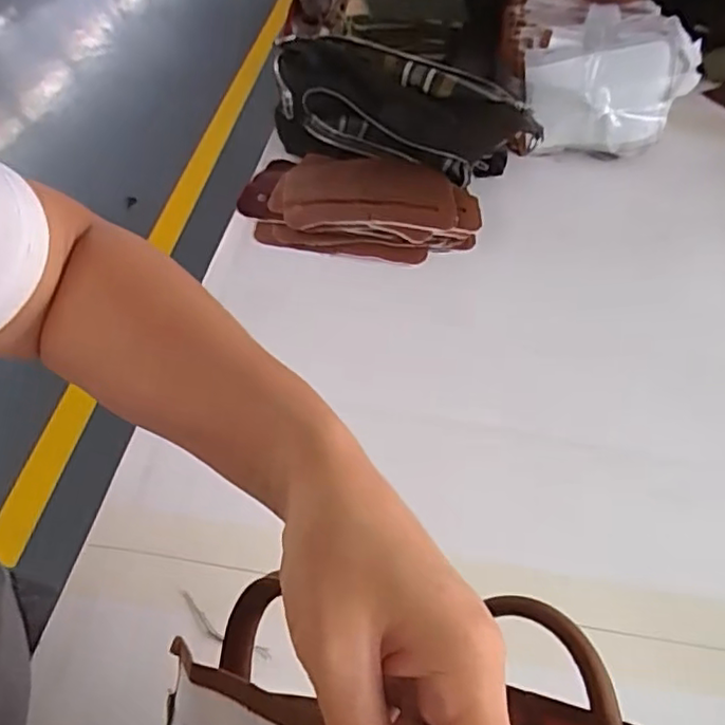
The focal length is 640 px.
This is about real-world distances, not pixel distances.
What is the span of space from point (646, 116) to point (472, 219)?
0.884ft

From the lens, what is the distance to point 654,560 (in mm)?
521

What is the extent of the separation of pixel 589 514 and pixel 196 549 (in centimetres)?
32.4

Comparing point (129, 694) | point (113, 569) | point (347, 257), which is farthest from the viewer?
point (347, 257)

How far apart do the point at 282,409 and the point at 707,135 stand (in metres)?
0.897

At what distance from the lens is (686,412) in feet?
1.907

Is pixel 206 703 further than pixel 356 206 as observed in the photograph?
No

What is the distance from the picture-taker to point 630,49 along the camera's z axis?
0.759 meters

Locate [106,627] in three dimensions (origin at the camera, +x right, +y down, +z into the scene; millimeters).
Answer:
(-176, 182, 436)

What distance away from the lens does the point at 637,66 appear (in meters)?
0.769

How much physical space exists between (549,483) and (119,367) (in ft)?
1.276

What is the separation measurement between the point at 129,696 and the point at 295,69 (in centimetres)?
66.7

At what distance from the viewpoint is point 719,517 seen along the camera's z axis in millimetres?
539

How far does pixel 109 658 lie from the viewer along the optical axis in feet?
1.390

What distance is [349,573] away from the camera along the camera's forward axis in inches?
7.73

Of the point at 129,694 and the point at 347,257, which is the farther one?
the point at 347,257

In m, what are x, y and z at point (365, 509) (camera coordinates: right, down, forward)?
(0.001, 0.048, 0.208)

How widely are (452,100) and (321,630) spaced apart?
0.638m

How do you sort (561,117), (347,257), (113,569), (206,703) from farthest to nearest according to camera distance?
(561,117) → (347,257) → (113,569) → (206,703)

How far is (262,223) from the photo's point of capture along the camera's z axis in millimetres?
716

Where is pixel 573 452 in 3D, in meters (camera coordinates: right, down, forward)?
(0.186, 0.080, 0.560)

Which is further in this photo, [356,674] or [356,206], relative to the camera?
[356,206]

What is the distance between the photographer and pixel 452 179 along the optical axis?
2.571 feet
